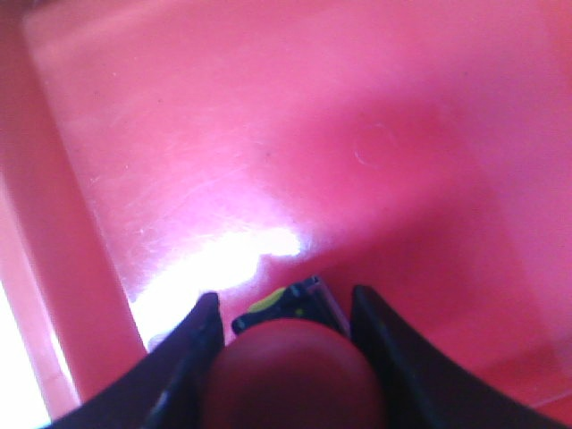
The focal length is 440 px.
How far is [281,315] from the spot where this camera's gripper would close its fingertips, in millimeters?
16

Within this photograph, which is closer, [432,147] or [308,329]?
[308,329]

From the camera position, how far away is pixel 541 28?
0.161 m

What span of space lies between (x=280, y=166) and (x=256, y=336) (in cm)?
8.7

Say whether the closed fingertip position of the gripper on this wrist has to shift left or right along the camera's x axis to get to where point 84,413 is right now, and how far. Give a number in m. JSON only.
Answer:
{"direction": "left", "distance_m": 0.032}

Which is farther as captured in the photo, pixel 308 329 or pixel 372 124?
pixel 372 124

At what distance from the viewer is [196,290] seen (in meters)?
0.169

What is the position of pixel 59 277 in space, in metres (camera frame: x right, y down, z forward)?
(-0.077, 0.025, 0.153)

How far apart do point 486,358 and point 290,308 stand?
79 mm

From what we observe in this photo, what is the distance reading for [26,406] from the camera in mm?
175

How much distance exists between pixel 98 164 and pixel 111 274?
1.70 inches

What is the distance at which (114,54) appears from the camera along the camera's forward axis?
0.175 meters

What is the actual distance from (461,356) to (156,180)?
0.131 m

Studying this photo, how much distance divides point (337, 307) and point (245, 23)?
0.112m

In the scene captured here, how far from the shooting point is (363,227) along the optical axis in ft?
0.542

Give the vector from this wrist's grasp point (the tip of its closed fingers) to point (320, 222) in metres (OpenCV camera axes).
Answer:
(0.011, -0.025, 0.050)

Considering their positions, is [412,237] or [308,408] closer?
[308,408]

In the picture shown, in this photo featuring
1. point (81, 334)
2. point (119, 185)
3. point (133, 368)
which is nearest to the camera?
point (133, 368)

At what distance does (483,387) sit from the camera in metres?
0.070

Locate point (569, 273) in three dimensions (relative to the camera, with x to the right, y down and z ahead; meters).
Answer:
(0.102, 0.025, 0.158)

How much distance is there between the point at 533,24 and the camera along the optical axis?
16.1 cm

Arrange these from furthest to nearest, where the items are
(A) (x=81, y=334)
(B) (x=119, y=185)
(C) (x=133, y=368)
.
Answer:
1. (B) (x=119, y=185)
2. (A) (x=81, y=334)
3. (C) (x=133, y=368)

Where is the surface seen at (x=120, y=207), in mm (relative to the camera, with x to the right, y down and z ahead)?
(-64, 1, 173)

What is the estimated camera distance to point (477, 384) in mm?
70

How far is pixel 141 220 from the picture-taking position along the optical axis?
6.77 inches

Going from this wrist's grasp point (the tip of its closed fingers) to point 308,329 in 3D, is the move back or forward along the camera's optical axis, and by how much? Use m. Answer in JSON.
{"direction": "back", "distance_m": 0.024}

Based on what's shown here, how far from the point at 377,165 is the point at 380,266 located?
0.124 feet
